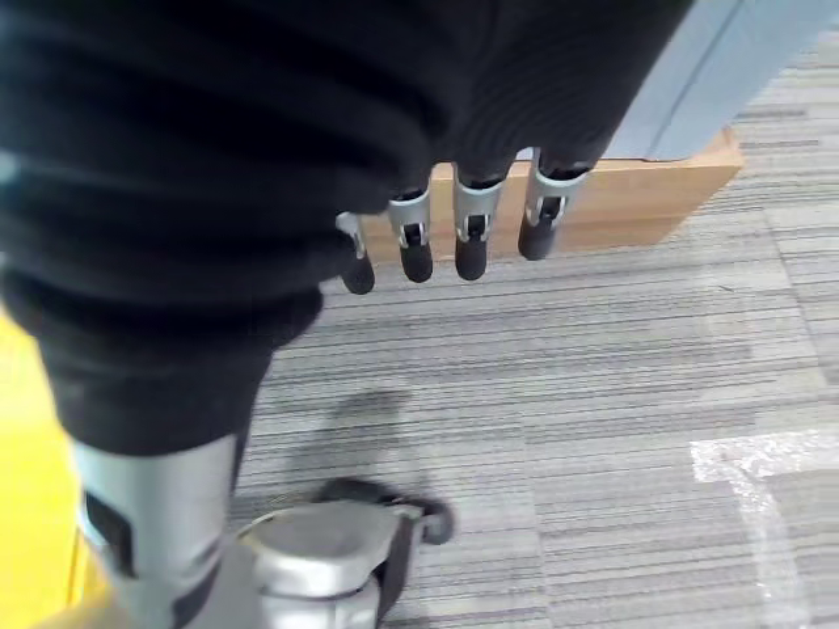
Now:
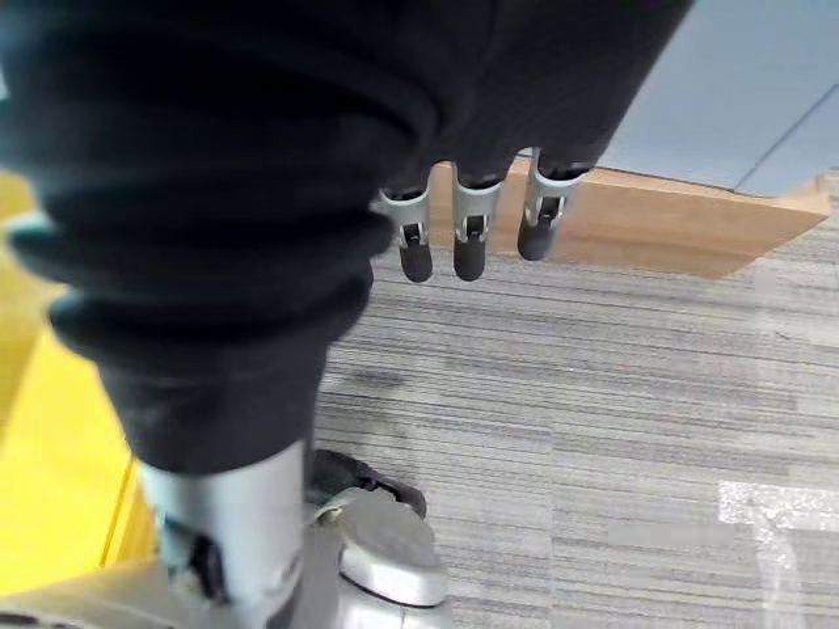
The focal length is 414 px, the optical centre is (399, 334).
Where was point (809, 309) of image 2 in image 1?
[747, 258]
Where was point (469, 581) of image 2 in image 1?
[464, 596]
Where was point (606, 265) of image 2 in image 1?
hidden
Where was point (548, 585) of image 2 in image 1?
[542, 583]
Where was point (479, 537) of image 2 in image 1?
[467, 549]
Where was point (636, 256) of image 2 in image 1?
[572, 236]
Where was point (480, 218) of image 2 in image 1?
on the gripper
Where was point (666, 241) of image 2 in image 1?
[597, 218]
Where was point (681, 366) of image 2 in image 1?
[634, 336]
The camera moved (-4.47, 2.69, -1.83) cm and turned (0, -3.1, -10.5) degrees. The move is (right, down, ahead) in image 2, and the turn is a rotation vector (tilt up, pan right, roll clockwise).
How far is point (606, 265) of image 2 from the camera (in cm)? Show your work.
Match in image 1: hidden, so can't triangulate
Estimated depth ≈ 74.9 cm
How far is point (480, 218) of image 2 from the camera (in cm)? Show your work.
Match in image 1: it moves with the camera, so can't triangulate
Estimated depth ≈ 16.2 cm
